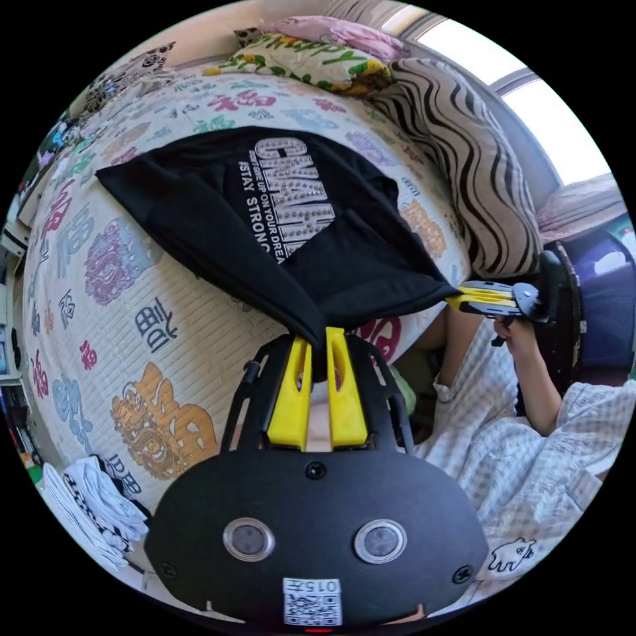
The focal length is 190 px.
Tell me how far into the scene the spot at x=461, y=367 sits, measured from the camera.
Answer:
43.3 centimetres
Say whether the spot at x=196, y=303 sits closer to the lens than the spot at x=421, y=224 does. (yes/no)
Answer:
yes
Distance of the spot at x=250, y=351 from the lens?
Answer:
31.2 centimetres
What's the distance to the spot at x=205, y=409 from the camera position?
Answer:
27.4 centimetres
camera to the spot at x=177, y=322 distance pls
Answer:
27.3 centimetres
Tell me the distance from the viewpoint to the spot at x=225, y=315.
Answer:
30.4 centimetres
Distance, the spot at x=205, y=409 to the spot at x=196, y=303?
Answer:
18.9 centimetres
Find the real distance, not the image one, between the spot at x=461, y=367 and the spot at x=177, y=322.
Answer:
68.9 centimetres
